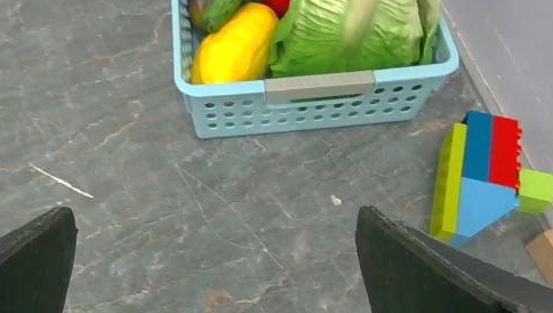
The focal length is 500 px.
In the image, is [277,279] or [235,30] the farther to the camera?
[235,30]

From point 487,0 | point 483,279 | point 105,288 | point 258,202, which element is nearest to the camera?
point 483,279

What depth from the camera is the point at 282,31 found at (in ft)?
1.285

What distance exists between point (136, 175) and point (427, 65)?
0.244 meters

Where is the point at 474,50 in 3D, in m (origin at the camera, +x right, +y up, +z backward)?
(0.186, 0.100, -0.491)

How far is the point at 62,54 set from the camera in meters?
0.474

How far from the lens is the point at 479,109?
45.6cm

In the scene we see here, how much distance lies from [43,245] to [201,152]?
308mm

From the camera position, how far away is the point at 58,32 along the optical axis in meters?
0.488

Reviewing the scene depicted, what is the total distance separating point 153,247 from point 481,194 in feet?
0.813

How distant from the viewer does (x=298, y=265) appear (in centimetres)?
37.7

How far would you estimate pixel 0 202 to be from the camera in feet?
1.283

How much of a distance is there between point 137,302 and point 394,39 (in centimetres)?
27.3

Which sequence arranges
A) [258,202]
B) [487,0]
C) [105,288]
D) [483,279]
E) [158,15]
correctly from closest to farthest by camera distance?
[483,279], [105,288], [258,202], [487,0], [158,15]

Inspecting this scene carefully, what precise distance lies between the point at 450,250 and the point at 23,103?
1.435 feet

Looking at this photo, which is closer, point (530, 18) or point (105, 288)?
point (105, 288)

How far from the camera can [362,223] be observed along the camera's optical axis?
14.7 cm

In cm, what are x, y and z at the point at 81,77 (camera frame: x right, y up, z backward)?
(-18.9, 7.7, -46.1)

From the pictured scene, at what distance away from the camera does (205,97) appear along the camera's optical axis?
0.353 meters

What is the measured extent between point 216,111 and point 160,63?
11.9 cm

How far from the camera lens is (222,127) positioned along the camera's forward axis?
0.412 m

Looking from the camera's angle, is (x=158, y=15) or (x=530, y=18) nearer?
(x=530, y=18)

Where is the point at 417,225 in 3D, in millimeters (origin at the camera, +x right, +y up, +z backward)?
(108, -54, -397)
